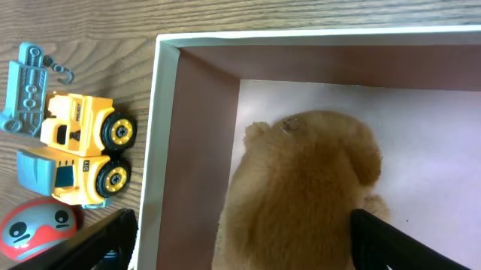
> From the jaws, how far left or right is the brown plush? (in inches) Return JSON. Use signs: + is right.
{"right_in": 1.1}
> For the fingers to point straight at the red ball, how much horizontal and vertical travel is needed? (in inches) Return JSON. Use signs: + is right and down.
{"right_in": -7.0, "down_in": 3.7}
> I'd like to know the vertical offset, gripper frame, from my fingers' line to the brown plush. (in inches) Return JSON. Positive means down.
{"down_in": -0.6}
> Along the approach direction, how far is the red ball past the fingertips? (in inches) Return JSON.
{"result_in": 3.5}
> How much reach is still needed along the approach axis to get level with the brown plush? (in inches) Return JSON.
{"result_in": 0.4}
